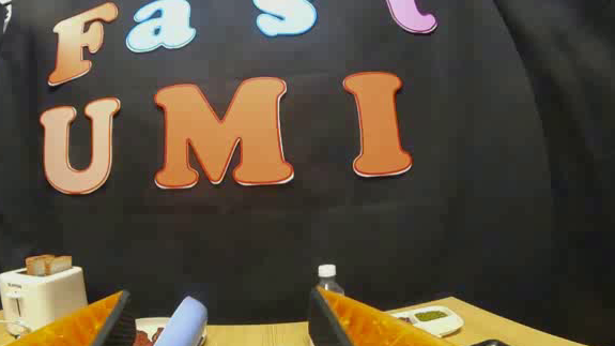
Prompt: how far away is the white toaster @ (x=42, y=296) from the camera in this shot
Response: 0.436 m

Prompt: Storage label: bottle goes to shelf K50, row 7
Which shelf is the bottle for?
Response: Shelf K50

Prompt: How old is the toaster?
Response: The photo can't show how old the toaster is.

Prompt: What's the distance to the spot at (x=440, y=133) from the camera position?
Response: 0.864 m

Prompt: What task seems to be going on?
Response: A gripper seems to be handling a pale blue object on a table, perhaps in a breakfast setup.

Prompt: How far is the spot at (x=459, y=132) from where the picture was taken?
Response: 0.869 m

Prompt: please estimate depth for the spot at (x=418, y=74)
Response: 0.889 m

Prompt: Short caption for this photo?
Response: Toaster and tabletop items before lettered black backdrop

